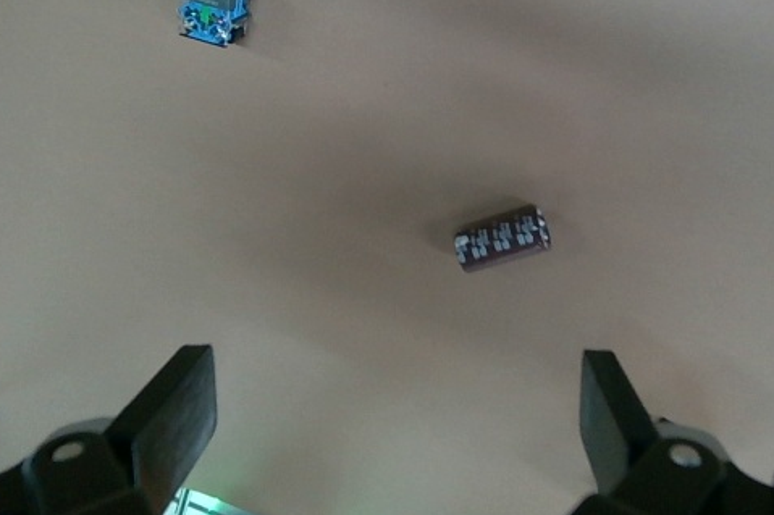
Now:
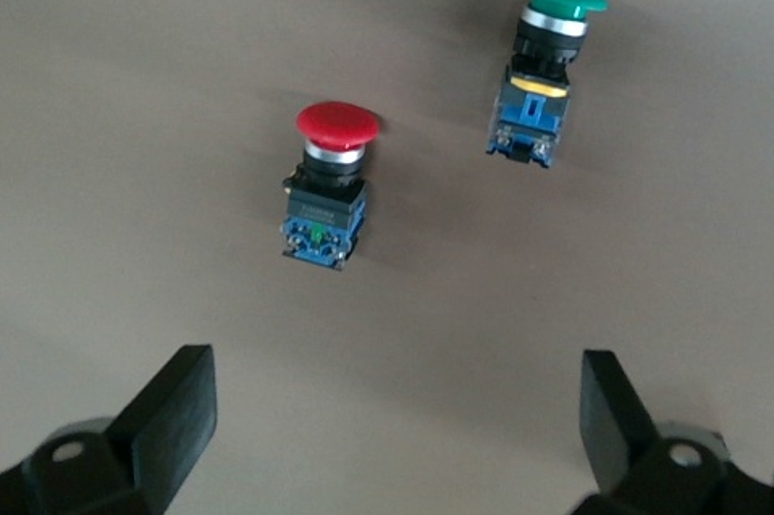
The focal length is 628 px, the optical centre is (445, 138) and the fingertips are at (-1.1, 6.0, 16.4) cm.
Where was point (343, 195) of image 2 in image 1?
out of view
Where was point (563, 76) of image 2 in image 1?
out of view
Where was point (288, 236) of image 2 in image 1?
[183, 18]
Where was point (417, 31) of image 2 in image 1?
out of view
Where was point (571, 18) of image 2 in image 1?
out of view
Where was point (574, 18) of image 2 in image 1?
out of view
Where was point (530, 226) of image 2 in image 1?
[378, 19]
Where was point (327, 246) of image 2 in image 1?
[213, 26]
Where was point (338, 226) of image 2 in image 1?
[221, 8]
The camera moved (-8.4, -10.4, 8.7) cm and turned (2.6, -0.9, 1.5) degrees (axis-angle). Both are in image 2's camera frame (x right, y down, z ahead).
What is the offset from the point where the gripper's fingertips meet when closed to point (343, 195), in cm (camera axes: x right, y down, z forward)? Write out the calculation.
In image 1: out of view, so can't triangulate
Depth by eye: about 30.8 cm
Right of the camera = (x - centre x) * depth / focal length = (343 - 445) * 30.8 / 628 = -5.0 cm
Down from the camera = (y - centre y) * depth / focal length = (195 - 138) * 30.8 / 628 = 2.8 cm
Offset = (right, down, depth) - fingertips = (-5.0, 2.8, 30.8) - (-1.1, 6.0, 16.4) = (-3.9, -3.2, 14.4) cm
Between the fingers? no
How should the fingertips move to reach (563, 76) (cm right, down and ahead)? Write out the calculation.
In image 1: out of view, so can't triangulate
Depth by eye: about 27.3 cm
Right of the camera = (x - centre x) * depth / focal length = (563 - 445) * 27.3 / 628 = 5.1 cm
Down from the camera = (y - centre y) * depth / focal length = (76 - 138) * 27.3 / 628 = -2.7 cm
Offset = (right, down, depth) - fingertips = (5.1, -2.7, 27.3) - (-1.1, 6.0, 16.4) = (6.2, -8.7, 10.9) cm
Between the fingers? no
